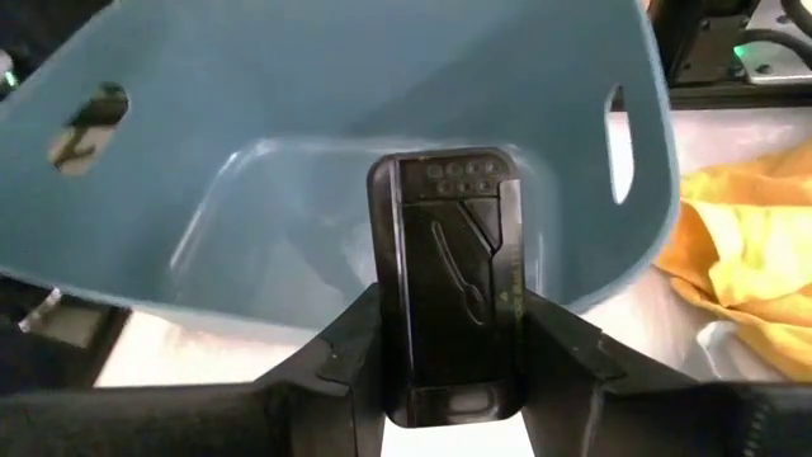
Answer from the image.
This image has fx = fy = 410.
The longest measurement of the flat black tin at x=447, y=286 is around 5.4 cm.
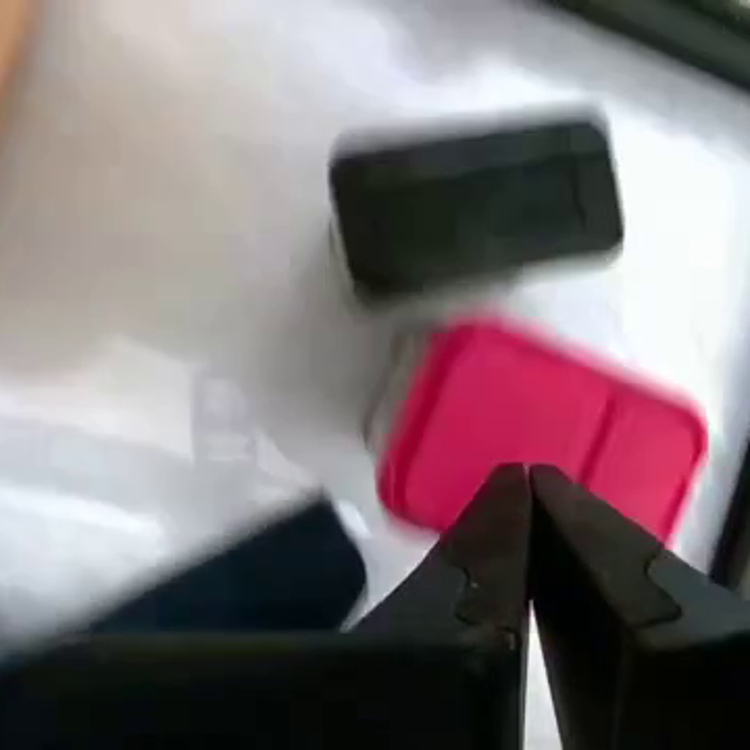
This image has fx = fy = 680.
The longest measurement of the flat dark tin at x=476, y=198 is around 5.9 cm.
